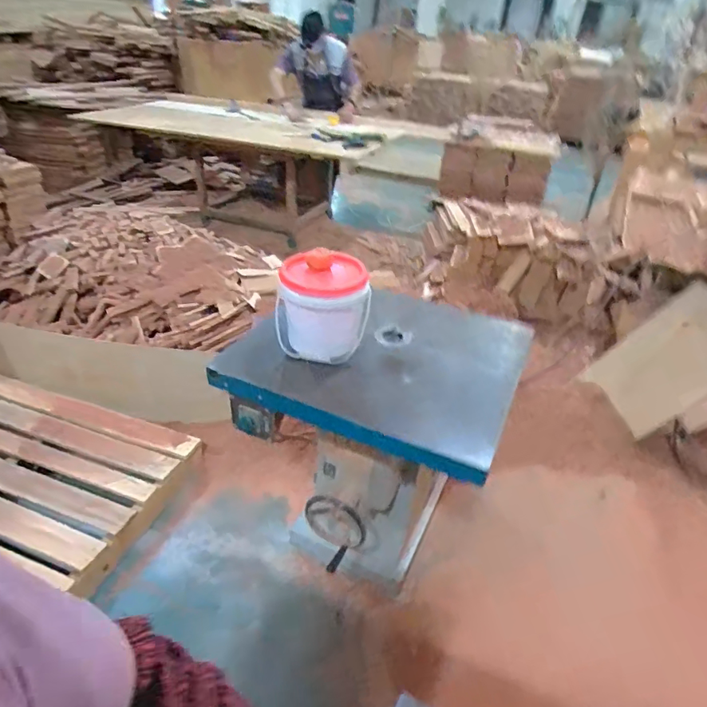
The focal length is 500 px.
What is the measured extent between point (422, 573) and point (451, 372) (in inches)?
32.69

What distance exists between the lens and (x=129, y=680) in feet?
1.06

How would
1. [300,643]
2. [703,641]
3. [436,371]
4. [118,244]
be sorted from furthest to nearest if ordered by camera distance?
[118,244] > [703,641] > [300,643] > [436,371]

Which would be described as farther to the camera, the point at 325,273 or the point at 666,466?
the point at 666,466

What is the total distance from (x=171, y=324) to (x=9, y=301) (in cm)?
77.5

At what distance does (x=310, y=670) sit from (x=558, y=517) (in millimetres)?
1099

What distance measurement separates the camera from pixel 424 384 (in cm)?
113.0

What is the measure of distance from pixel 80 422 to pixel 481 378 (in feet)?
4.98

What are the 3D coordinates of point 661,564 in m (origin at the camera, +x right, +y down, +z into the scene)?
(1.123, 0.769, 1.830)

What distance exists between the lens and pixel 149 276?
235.7 centimetres

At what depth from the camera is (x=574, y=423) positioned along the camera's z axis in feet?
7.20

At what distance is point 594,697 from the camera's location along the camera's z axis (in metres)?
1.51

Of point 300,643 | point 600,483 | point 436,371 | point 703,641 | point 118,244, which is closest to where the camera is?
point 436,371

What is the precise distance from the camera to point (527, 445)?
211.3 cm

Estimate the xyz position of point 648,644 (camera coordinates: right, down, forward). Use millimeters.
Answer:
(963, 950, 1642)

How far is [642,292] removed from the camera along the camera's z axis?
258.2cm

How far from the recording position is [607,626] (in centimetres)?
170.1

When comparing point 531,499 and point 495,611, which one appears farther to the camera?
point 531,499

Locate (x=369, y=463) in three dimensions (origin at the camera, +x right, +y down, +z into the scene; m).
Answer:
(0.042, 0.298, 1.366)

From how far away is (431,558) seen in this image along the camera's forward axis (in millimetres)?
1667

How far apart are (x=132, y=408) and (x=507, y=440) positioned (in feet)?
5.00

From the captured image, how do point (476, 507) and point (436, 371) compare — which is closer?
point (436, 371)

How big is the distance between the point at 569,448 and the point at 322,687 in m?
1.36
